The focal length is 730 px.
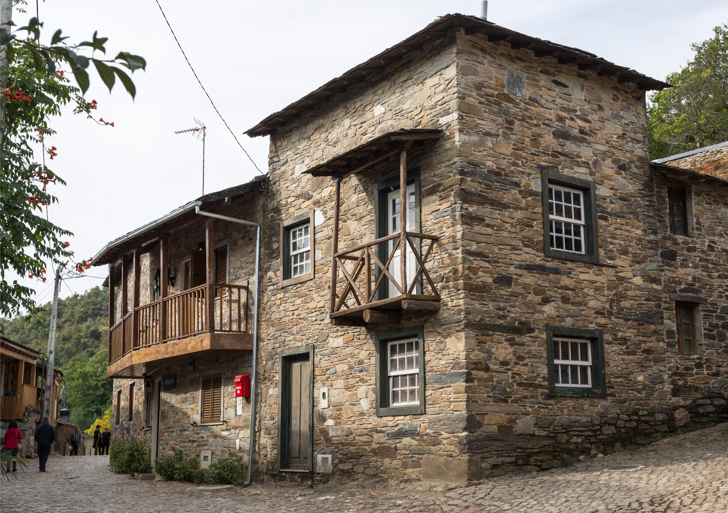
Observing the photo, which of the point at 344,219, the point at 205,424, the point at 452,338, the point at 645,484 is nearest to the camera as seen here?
the point at 645,484

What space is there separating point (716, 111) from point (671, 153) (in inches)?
122

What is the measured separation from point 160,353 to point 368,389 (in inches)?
200

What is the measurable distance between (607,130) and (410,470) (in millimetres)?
6551

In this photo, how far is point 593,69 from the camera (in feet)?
40.4

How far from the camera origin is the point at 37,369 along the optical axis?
116ft

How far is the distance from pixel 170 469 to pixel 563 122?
10673 mm

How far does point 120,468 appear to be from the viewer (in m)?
18.0

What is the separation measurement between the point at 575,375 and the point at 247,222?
6.78m

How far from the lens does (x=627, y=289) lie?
12.0 m

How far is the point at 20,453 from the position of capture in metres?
23.0

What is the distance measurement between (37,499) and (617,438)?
9.17 metres

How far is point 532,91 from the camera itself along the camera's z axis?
11664 mm

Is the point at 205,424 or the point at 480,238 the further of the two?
the point at 205,424

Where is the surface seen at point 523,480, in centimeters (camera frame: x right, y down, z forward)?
(210, 294, 962)

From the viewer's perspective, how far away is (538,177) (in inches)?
451

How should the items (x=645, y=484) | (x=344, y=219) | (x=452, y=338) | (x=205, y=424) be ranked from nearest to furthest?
(x=645, y=484)
(x=452, y=338)
(x=344, y=219)
(x=205, y=424)

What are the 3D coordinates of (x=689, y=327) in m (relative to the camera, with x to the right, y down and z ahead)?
(5.81, 1.26, 13.09)

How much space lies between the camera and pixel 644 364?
11938mm

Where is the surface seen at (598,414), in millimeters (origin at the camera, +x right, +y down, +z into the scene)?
(3574, 2413, 11180)

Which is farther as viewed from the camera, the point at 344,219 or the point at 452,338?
the point at 344,219

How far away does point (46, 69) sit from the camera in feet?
22.4
